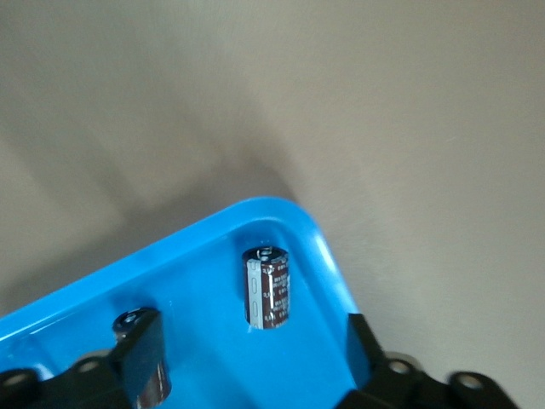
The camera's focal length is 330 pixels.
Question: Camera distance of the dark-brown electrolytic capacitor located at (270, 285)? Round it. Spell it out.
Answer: Twenty centimetres.

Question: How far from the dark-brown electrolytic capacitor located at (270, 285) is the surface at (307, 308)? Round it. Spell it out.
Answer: Five centimetres.

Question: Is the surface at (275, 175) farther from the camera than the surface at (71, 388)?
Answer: Yes.

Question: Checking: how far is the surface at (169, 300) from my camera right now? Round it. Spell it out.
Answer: Twenty-three centimetres.

